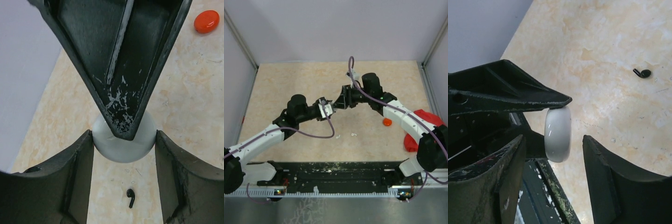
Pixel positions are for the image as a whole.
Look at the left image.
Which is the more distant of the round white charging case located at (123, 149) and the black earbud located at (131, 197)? the black earbud
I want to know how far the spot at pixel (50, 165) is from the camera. approx. 8 centimetres
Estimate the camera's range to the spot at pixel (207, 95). approx. 32 centimetres
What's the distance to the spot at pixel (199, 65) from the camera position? approx. 35 centimetres
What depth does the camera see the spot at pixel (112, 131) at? approx. 11 centimetres
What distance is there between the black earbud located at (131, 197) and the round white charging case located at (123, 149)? approx. 24 centimetres
